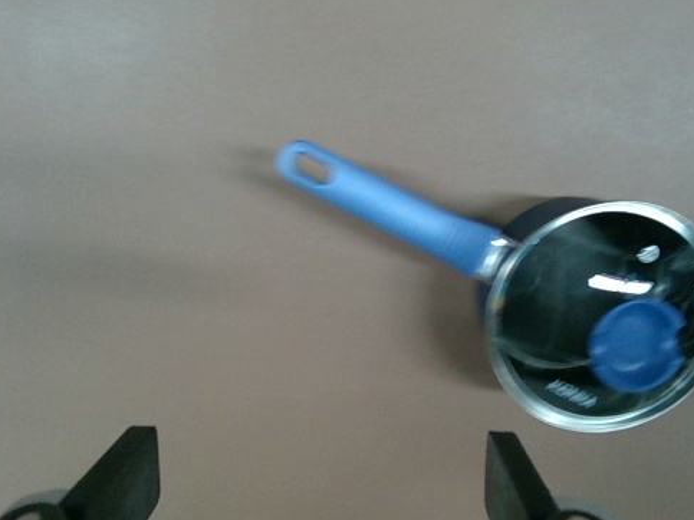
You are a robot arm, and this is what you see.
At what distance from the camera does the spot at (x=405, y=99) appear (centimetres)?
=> Approx. 44.3 cm
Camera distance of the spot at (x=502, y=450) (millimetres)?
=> Approx. 137 mm
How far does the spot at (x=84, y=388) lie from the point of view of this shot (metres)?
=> Approx. 0.504 m
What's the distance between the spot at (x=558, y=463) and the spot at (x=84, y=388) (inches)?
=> Approx. 17.1 in
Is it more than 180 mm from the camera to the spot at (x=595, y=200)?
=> Yes
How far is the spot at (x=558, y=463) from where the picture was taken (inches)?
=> Approx. 19.9 in
